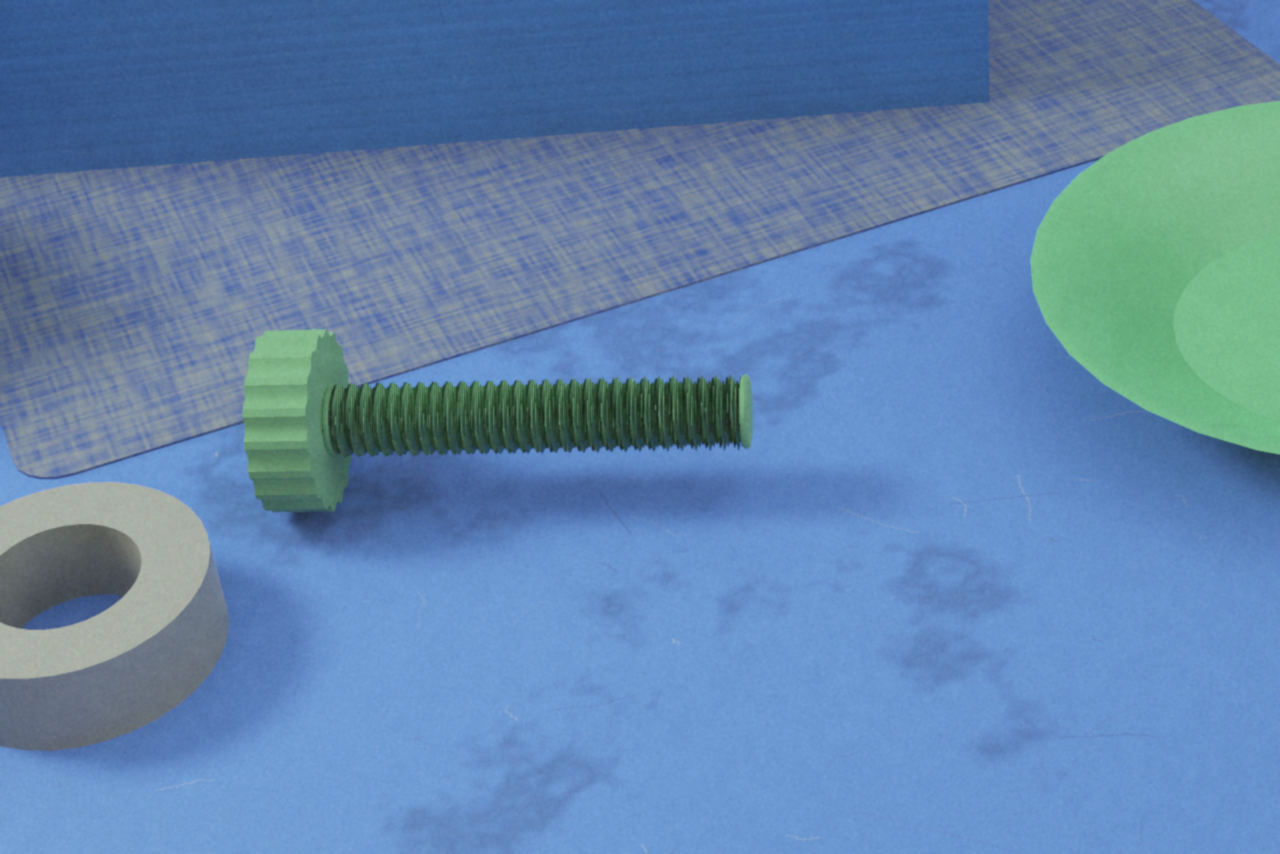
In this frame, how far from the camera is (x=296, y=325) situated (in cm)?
58.2

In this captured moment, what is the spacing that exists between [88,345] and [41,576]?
3.73 inches

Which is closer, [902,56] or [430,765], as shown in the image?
[430,765]

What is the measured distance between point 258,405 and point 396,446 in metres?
0.030

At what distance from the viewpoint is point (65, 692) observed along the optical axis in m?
0.465

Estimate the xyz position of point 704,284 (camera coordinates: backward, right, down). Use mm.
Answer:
(-580, 15, -34)

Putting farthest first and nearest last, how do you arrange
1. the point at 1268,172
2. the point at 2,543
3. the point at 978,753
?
the point at 1268,172
the point at 2,543
the point at 978,753

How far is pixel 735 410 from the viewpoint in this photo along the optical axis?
0.501 metres

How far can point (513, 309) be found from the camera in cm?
57.8

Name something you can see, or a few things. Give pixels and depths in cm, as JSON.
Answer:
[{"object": "bolt", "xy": [345, 419], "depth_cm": 51.2}]

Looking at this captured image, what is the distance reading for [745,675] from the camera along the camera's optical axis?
0.472 meters

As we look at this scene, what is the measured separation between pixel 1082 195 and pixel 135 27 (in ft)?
0.796

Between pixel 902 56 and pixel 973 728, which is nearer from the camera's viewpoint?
pixel 973 728

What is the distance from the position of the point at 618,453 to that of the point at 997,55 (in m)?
0.187

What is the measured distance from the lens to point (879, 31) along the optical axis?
24.43 inches

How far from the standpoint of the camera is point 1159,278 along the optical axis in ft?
1.808

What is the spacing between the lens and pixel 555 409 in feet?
1.663

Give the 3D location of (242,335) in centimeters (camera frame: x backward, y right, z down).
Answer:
(-58.1, -9.4, -2.2)
